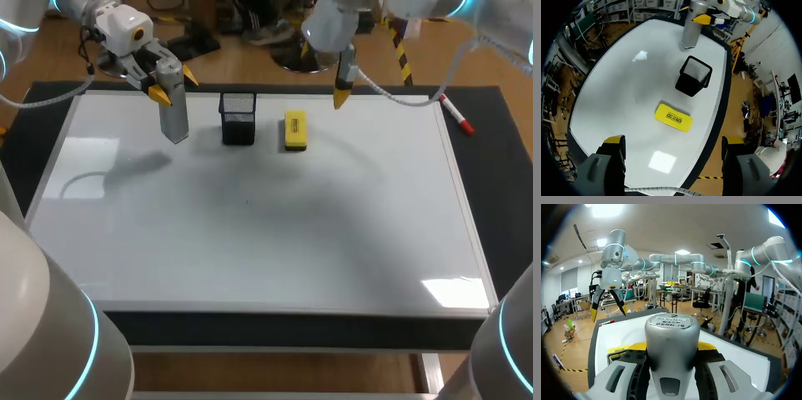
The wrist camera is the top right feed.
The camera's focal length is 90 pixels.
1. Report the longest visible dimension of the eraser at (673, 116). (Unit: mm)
About 110 mm.
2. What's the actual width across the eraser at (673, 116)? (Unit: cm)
The eraser at (673, 116): about 4.8 cm.
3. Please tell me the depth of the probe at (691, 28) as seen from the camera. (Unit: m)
Somewhere near 0.185 m.
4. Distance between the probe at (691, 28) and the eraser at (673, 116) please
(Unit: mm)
About 270 mm apart.
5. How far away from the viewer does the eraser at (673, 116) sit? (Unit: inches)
It's about 9.5 in away.
